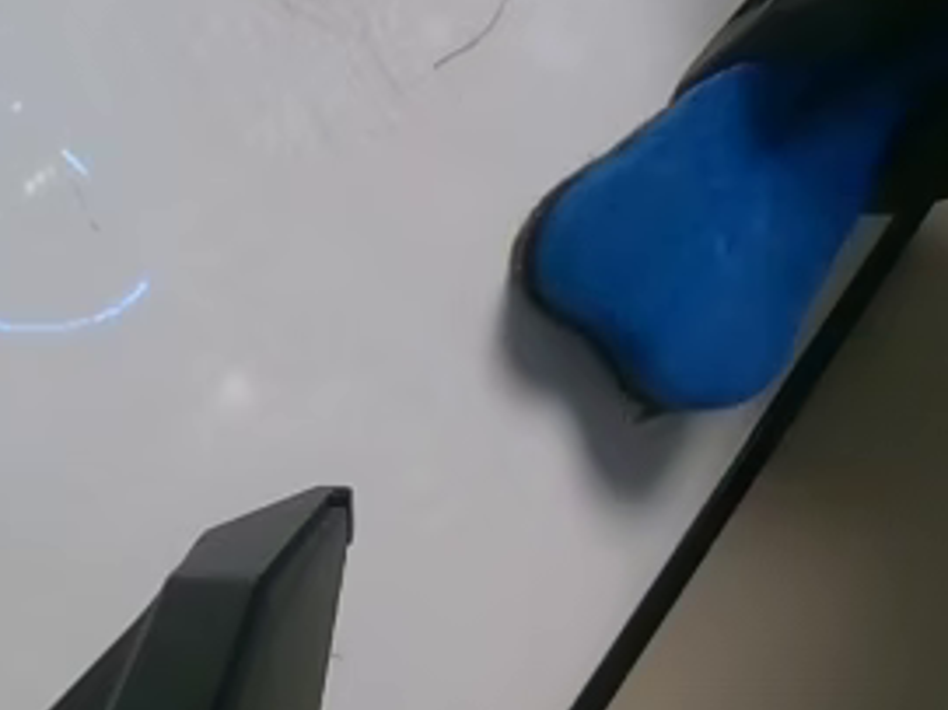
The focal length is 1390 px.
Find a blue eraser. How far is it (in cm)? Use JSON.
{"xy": [683, 250], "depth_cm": 19.6}
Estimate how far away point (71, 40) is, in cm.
17.3
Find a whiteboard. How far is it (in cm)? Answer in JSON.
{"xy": [54, 71], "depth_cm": 17.2}
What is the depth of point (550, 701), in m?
0.22
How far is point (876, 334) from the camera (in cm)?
25.6
